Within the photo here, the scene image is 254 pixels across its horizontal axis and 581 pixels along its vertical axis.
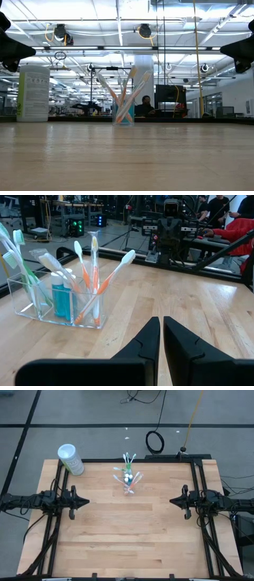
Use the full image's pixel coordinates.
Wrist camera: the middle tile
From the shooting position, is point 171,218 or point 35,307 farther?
point 171,218

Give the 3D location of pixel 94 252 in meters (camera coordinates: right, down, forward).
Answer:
(-0.061, -0.073, 0.336)

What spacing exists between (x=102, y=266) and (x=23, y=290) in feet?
1.077

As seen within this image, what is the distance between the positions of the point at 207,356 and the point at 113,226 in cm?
676.5

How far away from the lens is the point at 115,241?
457.7 centimetres

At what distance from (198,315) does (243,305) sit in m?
0.192

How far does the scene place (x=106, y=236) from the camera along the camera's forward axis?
5.083 m

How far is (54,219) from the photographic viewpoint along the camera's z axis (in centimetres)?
447.2

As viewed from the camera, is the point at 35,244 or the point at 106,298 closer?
the point at 106,298

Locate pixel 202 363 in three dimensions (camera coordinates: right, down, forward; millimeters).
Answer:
(23, 23, 50)

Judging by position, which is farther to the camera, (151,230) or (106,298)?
(151,230)

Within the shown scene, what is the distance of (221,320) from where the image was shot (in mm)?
414

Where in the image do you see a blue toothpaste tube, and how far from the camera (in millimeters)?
(60, 298), 343 millimeters

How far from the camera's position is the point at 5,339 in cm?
30.8

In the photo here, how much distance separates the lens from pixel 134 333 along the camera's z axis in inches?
13.70

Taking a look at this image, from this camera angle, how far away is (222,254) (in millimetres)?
656

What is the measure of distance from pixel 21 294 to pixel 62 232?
454.6 cm

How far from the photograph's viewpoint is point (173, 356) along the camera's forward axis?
8.0 cm
